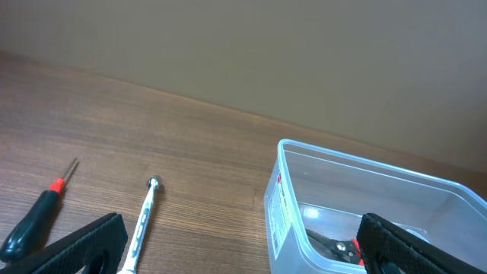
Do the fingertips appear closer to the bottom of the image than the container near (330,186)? Yes.
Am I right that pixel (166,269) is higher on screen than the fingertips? No.
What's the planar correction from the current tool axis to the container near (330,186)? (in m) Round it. You'd move 0.13 metres right and 0.16 metres down.
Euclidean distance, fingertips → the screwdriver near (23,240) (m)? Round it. Around 0.23 metres, I'd say.
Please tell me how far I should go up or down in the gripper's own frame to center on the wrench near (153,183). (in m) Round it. It's 0.12 metres down.
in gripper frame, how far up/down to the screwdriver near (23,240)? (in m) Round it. Move the gripper 0.10 metres down.
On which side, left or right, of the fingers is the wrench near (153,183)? Left.
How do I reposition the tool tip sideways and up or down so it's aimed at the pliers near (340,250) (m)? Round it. 0.12 metres right and 0.19 metres down, roughly.
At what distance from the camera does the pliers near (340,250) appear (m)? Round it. Close to 0.31 metres.
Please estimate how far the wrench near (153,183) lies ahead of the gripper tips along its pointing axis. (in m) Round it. Roughly 0.18 metres ahead of the tips.
